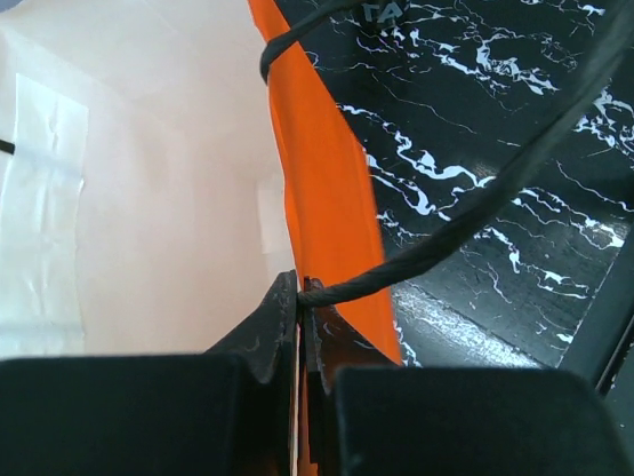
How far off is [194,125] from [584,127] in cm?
39.1

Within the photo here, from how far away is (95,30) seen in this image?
0.637ft

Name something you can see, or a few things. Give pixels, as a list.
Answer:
- black cord handle (471, 221)

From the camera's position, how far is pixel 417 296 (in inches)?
17.30

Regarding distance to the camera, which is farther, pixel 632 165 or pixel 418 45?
pixel 418 45

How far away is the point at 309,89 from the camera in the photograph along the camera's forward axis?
212mm

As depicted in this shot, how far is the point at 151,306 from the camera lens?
259 millimetres

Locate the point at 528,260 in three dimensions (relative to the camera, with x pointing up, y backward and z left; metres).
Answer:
(-0.021, -0.433, -0.205)

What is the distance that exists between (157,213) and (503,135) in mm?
360

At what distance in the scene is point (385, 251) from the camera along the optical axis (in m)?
0.452

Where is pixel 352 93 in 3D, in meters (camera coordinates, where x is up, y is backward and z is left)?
(0.162, -0.495, -0.039)

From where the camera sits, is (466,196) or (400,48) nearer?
(466,196)

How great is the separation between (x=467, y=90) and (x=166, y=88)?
345mm

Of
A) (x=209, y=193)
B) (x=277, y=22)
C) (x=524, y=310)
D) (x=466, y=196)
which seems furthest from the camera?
(x=466, y=196)

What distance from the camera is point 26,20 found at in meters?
0.179

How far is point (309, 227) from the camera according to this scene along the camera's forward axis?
0.493 feet

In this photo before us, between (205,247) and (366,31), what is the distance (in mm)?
341

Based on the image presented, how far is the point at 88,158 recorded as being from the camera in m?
0.226
